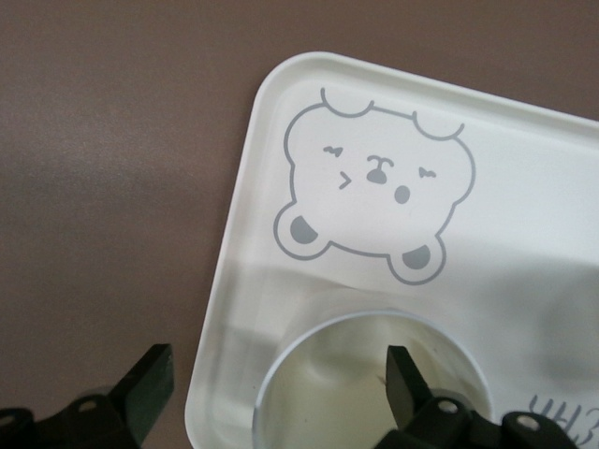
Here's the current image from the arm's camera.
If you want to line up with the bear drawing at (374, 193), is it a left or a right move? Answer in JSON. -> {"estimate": "right"}
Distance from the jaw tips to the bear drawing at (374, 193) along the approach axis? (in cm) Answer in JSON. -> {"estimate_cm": 3.6}
